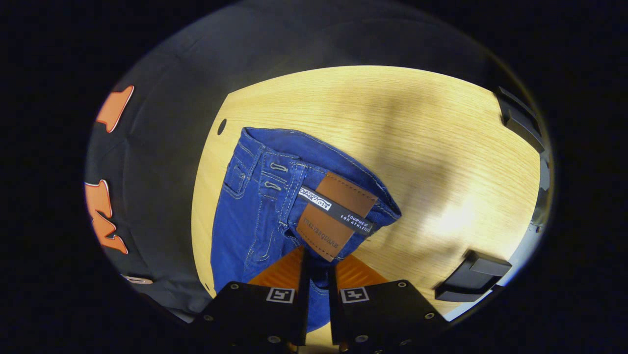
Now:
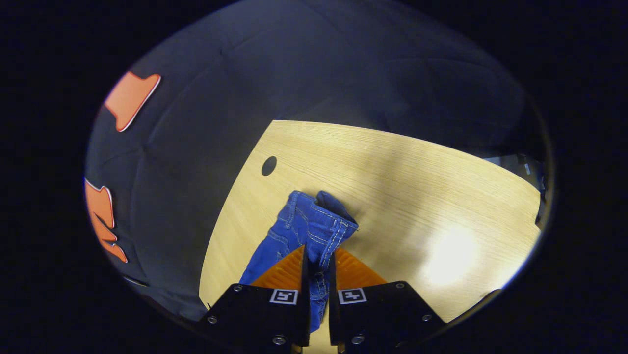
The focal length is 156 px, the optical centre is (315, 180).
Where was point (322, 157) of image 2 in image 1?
[262, 102]
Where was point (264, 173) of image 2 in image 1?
[219, 133]
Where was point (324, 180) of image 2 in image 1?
[263, 120]
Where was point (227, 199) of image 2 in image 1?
[197, 170]
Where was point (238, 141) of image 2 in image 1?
[198, 113]
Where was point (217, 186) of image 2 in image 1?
[185, 158]
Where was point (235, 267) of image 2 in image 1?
[208, 233]
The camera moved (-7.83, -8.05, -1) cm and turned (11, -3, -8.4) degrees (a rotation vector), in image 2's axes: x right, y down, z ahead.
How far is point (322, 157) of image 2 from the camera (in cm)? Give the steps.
Match in image 1: (262, 102)
Lens distortion: too large to triangulate
Depth ≈ 29.9 cm
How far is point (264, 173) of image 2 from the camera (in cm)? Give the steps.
Match in image 1: (219, 133)
Lens distortion: too large to triangulate
Depth ≈ 37.7 cm
